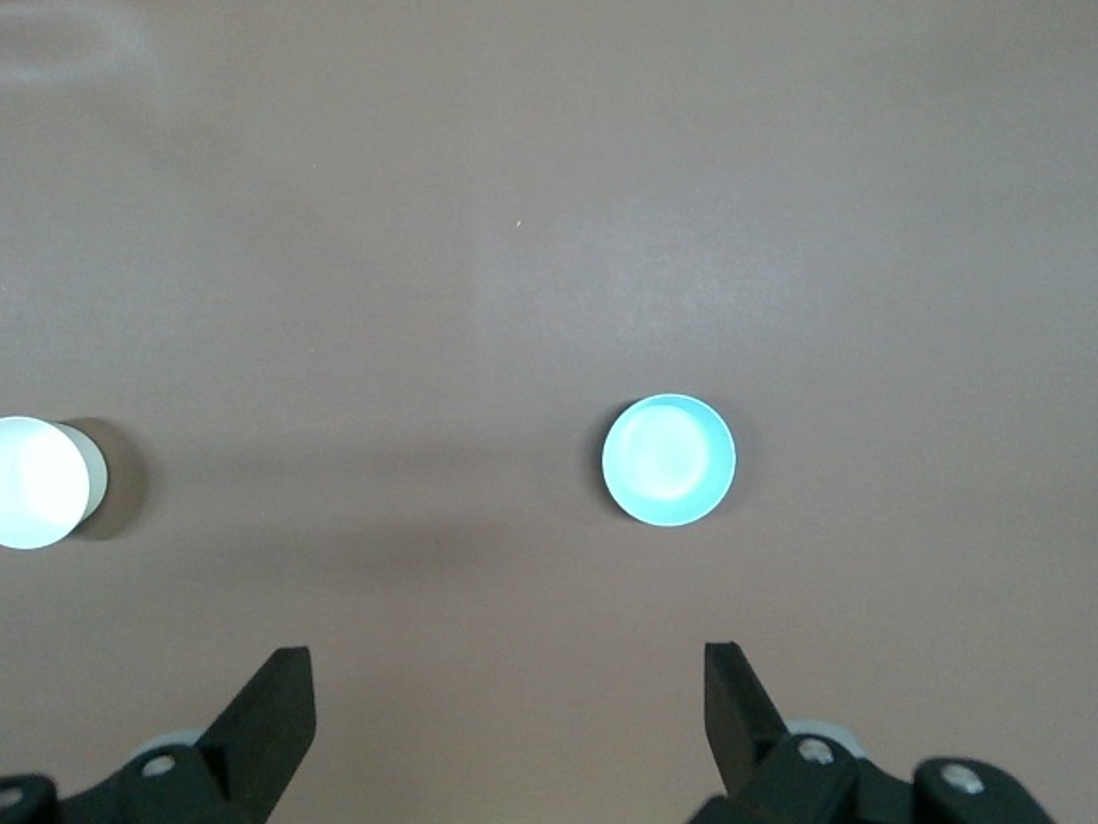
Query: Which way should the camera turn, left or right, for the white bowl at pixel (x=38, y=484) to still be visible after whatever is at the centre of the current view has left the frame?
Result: left
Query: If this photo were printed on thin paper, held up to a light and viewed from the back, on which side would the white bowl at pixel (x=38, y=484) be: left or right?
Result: right
